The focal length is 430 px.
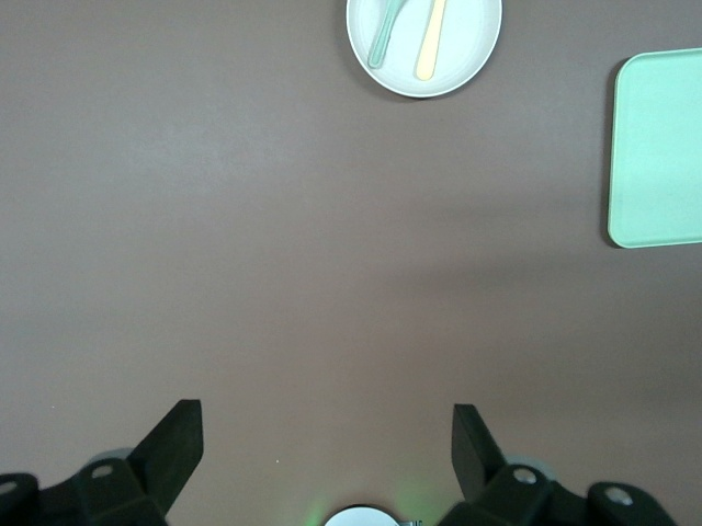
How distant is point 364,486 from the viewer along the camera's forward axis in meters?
0.72

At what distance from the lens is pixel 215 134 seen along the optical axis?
591 millimetres

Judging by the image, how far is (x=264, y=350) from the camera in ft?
2.18

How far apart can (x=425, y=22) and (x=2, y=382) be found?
2.741 ft

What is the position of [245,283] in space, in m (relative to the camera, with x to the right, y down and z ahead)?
(-0.164, 0.023, 0.639)

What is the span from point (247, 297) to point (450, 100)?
0.41 m

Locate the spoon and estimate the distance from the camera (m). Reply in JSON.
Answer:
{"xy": [382, 39], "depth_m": 0.560}

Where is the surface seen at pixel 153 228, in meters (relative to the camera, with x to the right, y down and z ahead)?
(-0.295, -0.057, 0.619)

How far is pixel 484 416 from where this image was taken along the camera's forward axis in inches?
27.30

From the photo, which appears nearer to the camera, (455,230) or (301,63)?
(301,63)

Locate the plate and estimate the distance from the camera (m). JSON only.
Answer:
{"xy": [466, 44], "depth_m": 0.566}

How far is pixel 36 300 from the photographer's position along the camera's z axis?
2.104ft

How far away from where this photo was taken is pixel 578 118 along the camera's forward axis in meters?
0.59

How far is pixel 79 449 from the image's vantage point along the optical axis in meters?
0.70

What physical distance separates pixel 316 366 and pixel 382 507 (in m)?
0.29

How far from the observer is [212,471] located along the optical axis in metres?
0.71

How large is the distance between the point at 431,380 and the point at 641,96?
508mm

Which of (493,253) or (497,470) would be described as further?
(493,253)

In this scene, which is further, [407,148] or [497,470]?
[407,148]

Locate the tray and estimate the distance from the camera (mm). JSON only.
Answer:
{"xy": [659, 147], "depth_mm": 600}
